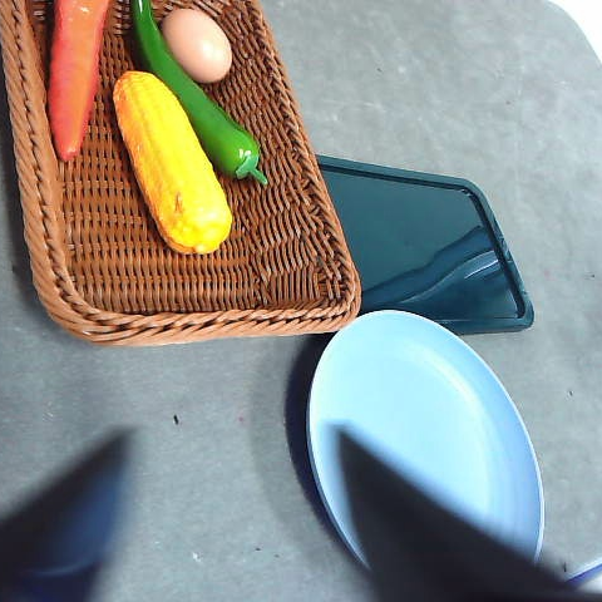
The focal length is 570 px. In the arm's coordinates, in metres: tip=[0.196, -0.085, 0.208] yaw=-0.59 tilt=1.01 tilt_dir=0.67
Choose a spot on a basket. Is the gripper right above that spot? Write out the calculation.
Basket: pixel (187, 269)
Spot straight below the gripper: (55, 569)
Gap right in the picture ≈ 0.050 m
Gap up in the picture ≈ 0.175 m
Picture right, in the arm's axes = (cos(yaw), sin(yaw)) = (cos(-0.59), sin(-0.59)) = (0.831, -0.556)
Picture up, in the arm's axes = (-sin(yaw), cos(yaw)) = (0.556, 0.831)
Move = gap right × picture right + gap up × picture up = 0.050 × (0.831, -0.556) + 0.175 × (0.556, 0.831) = (0.139, 0.118) m
Target = tip + move = (0.196, -0.085) + (0.139, 0.118) = (0.335, 0.033) m
Distance to move = √(0.139² + 0.118²) = 0.182 m
Lined up (within 0.02 m)? 0.182 ≥ 0.02, so no
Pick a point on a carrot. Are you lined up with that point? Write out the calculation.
Carrot: pixel (75, 69)
Spot straight below the gripper: (55, 569)
Gap right in the picture ≈ -0.045 m, after correcting for the viewing angle (in raw pixels, the point is right of the landing spot)
Gap up in the picture ≈ 0.266 m
Picture right, in the arm's axes = (cos(yaw), sin(yaw)) = (cos(-0.59), sin(-0.59)) = (0.831, -0.556)
Picture up, in the arm's axes = (-sin(yaw), cos(yaw)) = (0.556, 0.831)
Move = gap right × picture right + gap up × picture up = -0.045 × (0.831, -0.556) + 0.266 × (0.556, 0.831) = (0.111, 0.246) m
Target = tip + move = (0.196, -0.085) + (0.111, 0.246) = (0.307, 0.161) m
Distance to move = √(0.111² + 0.246²) = 0.270 m
Lined up (within 0.02 m)? 0.270 ≥ 0.02, so no
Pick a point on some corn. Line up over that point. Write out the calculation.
Corn: pixel (171, 162)
Spot straight below the gripper: (55, 569)
Gap right in the picture ≈ 0.018 m
Gap up in the picture ≈ 0.211 m
Picture right, in the arm's axes = (cos(yaw), sin(yaw)) = (cos(-0.59), sin(-0.59)) = (0.831, -0.556)
Picture up, in the arm's axes = (-sin(yaw), cos(yaw)) = (0.556, 0.831)
Move = gap right × picture right + gap up × picture up = 0.018 × (0.831, -0.556) + 0.211 × (0.556, 0.831) = (0.132, 0.165) m
Target = tip + move = (0.196, -0.085) + (0.132, 0.165) = (0.328, 0.080) m
Distance to move = √(0.132² + 0.165²) = 0.211 m
Already lined up (within 0.02 m)? 0.211 ≥ 0.02, so no
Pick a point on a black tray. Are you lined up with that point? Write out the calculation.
Black tray: pixel (424, 245)
Spot straight below the gripper: (55, 569)
Gap right in the picture ≈ 0.276 m
Gap up in the picture ≈ 0.278 m
Picture right, in the arm's axes = (cos(yaw), sin(yaw)) = (cos(-0.59), sin(-0.59)) = (0.831, -0.556)
Picture up, in the arm's axes = (-sin(yaw), cos(yaw)) = (0.556, 0.831)
Move = gap right × picture right + gap up × picture up = 0.276 × (0.831, -0.556) + 0.278 × (0.556, 0.831) = (0.384, 0.078) m
Target = tip + move = (0.196, -0.085) + (0.384, 0.078) = (0.580, -0.007) m
Distance to move = √(0.384² + 0.078²) = 0.392 m
Lined up (within 0.02 m)? 0.392 ≥ 0.02, so no
